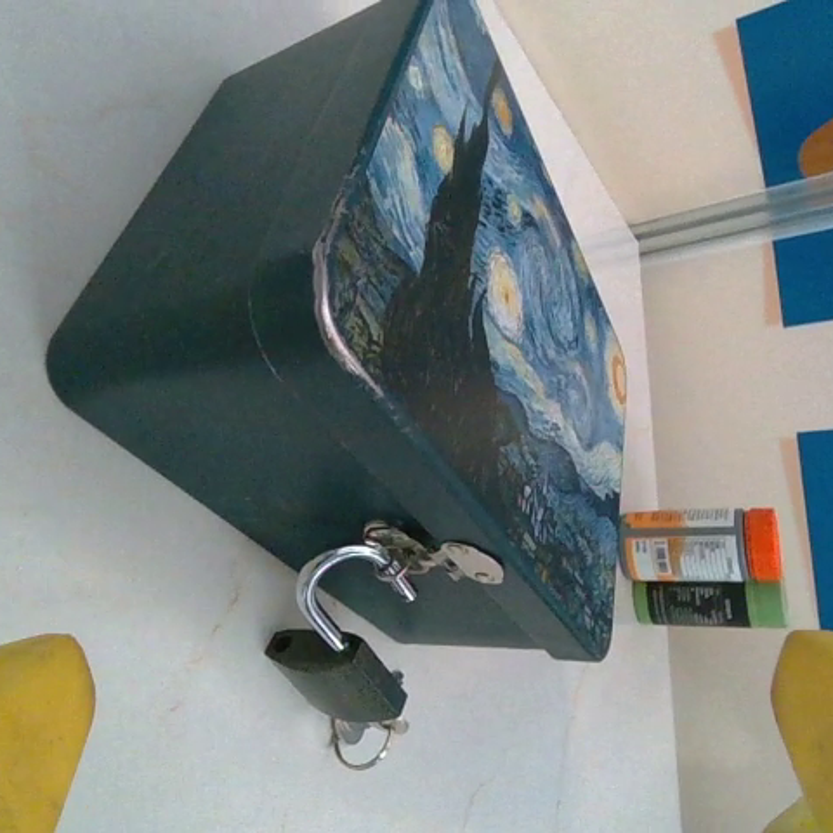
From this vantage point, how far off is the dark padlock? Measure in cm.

Its depth is about 18.3 cm.

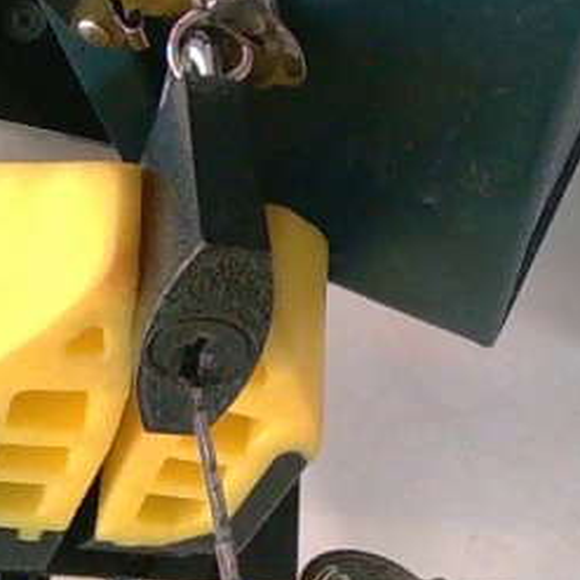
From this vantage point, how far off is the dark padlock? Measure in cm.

Its depth is about 9.3 cm.

